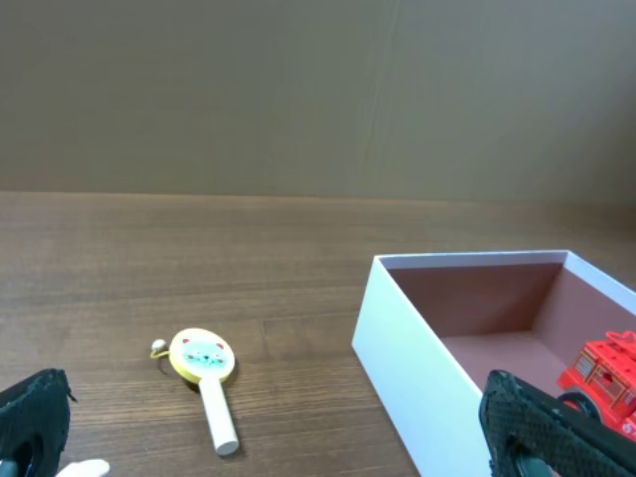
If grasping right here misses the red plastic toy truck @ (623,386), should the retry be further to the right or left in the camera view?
right
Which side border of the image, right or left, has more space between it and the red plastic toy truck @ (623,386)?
left
